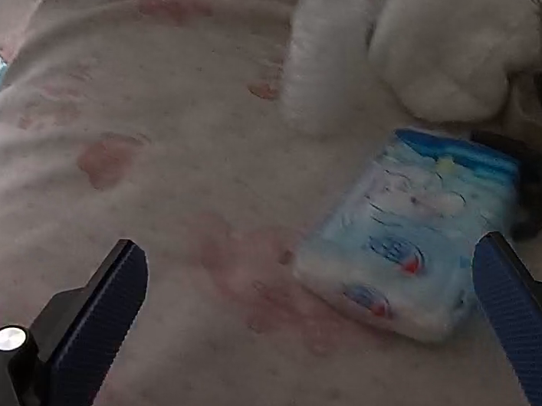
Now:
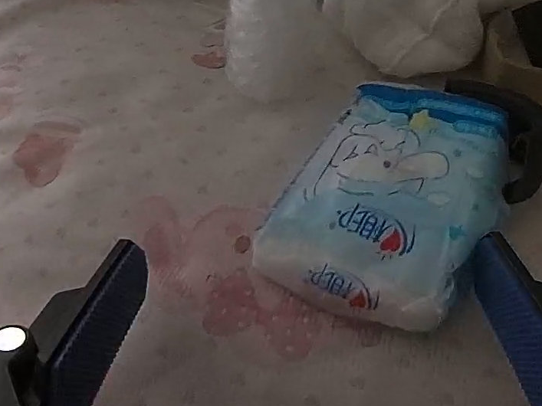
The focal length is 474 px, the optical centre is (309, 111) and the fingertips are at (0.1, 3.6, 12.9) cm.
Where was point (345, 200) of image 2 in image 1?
[376, 227]
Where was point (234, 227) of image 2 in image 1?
[279, 243]
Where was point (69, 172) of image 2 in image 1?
[131, 181]
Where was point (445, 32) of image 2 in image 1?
[474, 87]
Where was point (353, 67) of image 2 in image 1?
[392, 111]
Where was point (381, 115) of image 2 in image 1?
[412, 157]
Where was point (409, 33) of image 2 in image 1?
[444, 85]
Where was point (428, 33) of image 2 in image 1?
[460, 86]
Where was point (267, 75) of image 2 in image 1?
[317, 113]
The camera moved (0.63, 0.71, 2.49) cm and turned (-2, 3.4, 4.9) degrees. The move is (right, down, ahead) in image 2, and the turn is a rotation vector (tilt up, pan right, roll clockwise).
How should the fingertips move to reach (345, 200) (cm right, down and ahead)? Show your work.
Same point in image 1: (376, 227)
Lens distortion: too large to triangulate
Depth by eye ≈ 12.4 cm
Right of the camera = (x - centre x) × depth / focal length = (345 - 309) × 12.4 / 474 = 0.9 cm
Down from the camera = (y - centre y) × depth / focal length = (200 - 111) × 12.4 / 474 = 2.3 cm
From the fingertips = (right, down, depth) - fingertips = (0.9, 2.3, 12.4) - (0.1, 3.6, 12.9) = (0.8, -1.3, -0.5) cm
Between the fingers? maybe
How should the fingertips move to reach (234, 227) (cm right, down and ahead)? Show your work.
Same point in image 1: (279, 243)
Lens distortion: small
With the camera's turn undone = (279, 243) rotated by (2, -3.4, -4.9) degrees = (262, 229)
Parallax in x = 262 - 234 = 28 px
Pixels from centre = 262 - 309 = -47 px
Depth = (focal length × move right - pixels from centre × move ahead) / parallax = (474 × 0.63 - (-47) × 2.49) / 28 = (298.62 - (-117.03)) / 28 = 415.65 / 28 = 14.8 cm
Right of the camera = (x - centre x) × depth / focal length = (234 - 309) × 14.8 / 474 = -2.3 cm
Down from the camera = (y - centre y) × depth / focal length = (227 - 111) × 14.8 / 474 = 3.6 cm
From the fingertips = (right, down, depth) - fingertips = (-2.3, 3.6, 14.8) - (0.1, 3.6, 12.9) = (-2.4, 0.0, 1.9) cm
Between the fingers? no
